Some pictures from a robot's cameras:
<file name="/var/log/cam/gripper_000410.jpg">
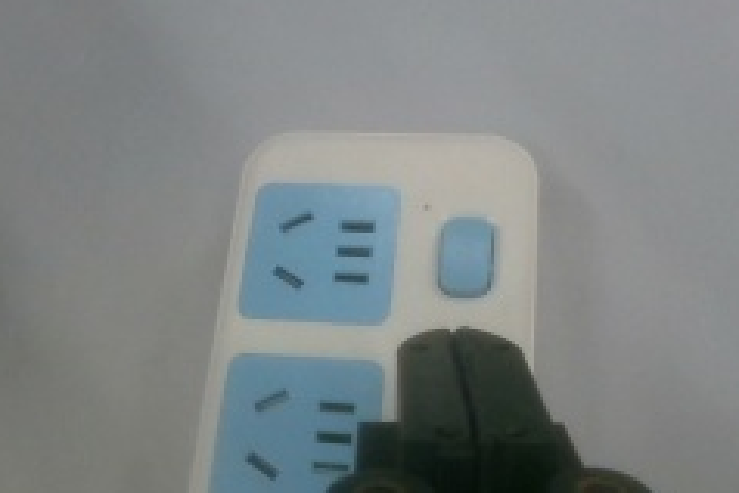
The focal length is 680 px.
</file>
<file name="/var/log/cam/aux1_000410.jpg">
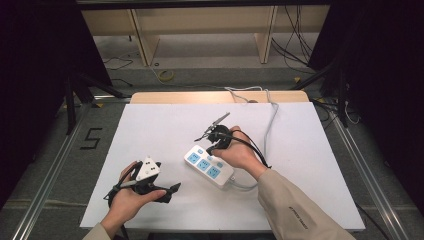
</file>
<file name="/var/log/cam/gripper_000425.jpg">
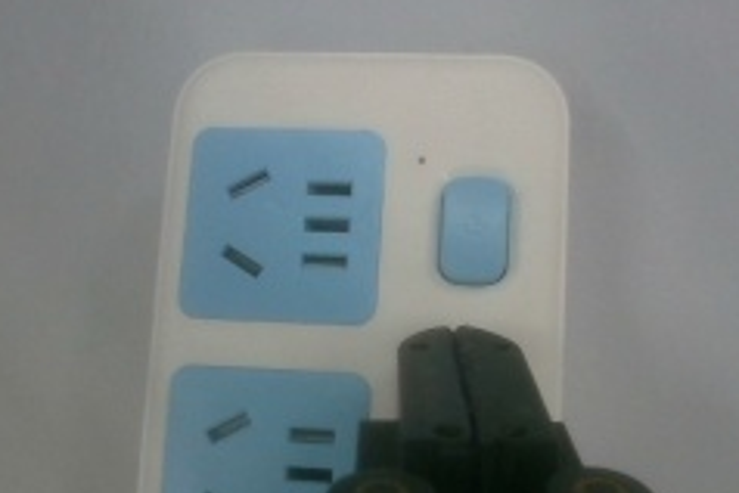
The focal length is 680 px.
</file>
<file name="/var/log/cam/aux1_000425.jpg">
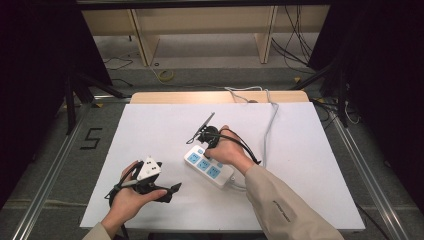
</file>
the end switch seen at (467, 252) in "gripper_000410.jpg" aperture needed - 1.1 centimetres.
